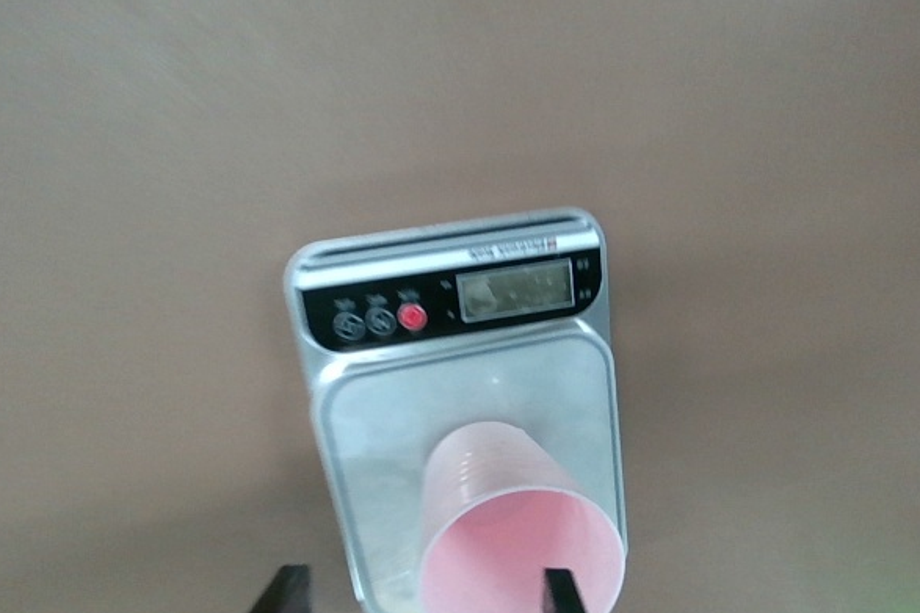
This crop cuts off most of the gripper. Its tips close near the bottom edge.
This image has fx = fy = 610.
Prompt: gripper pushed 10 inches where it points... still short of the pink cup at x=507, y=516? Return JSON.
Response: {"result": false}

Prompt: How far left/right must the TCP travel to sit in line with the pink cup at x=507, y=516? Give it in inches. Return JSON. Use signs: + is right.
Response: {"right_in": 1.2}

